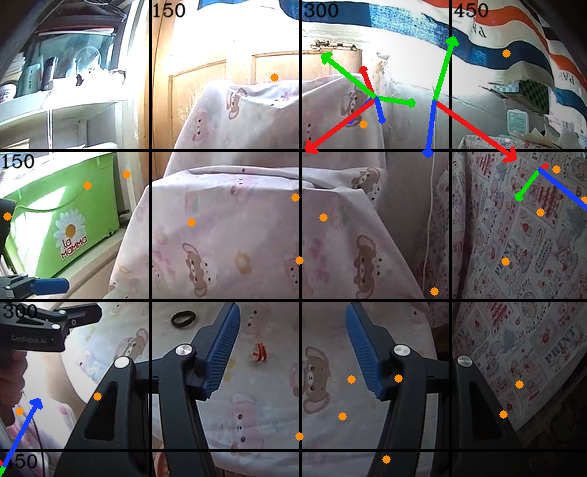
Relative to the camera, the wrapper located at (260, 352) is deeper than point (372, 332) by 6.8 inches.
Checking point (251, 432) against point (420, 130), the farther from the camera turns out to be point (420, 130).
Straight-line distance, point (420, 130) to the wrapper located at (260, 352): 19.3 inches.
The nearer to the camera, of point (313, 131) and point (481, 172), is point (481, 172).
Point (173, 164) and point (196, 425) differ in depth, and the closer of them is point (196, 425).
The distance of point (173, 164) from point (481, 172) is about 24.3 inches.
